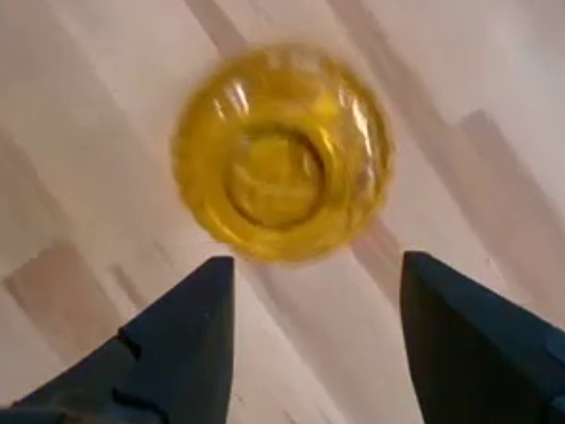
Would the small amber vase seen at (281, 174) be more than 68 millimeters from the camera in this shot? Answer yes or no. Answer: yes
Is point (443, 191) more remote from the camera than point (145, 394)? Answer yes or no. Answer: yes
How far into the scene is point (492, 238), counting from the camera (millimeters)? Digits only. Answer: 245
